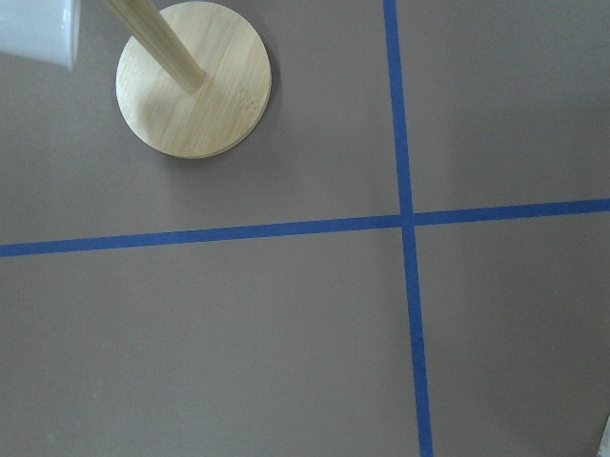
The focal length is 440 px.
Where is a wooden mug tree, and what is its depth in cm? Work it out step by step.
Pixel: (193, 71)
Edges: (116, 79), (271, 79)
Span in the image = 271 - 116 = 155 px
Physical span ~ 12.7 cm
Distance from the camera = focal length * physical span / span in the image = 440 * 12.7 / 155 = 36.1 cm
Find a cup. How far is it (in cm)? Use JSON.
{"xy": [39, 29], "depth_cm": 24.1}
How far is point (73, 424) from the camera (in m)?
0.36
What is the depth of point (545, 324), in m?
0.34
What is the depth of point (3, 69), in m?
0.39
